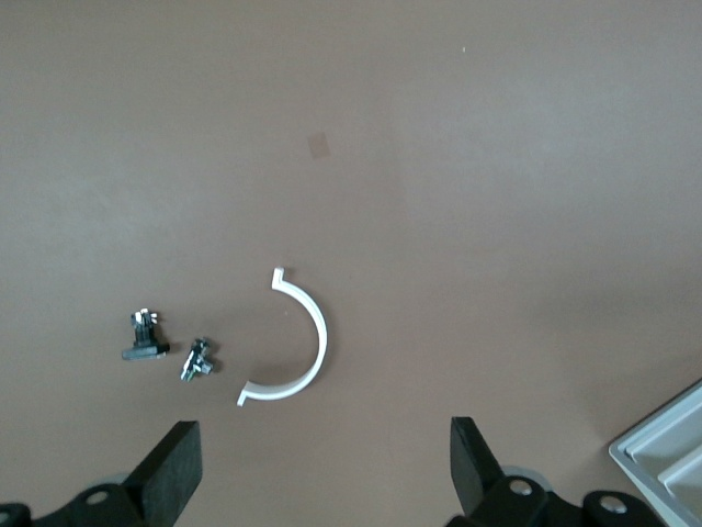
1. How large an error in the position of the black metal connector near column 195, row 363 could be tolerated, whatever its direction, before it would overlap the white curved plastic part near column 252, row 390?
~5cm
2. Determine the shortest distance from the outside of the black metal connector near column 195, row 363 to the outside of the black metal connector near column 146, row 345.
~3cm
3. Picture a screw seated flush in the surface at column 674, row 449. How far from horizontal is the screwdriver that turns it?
~58 deg
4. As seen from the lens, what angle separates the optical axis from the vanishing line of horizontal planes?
~83 deg
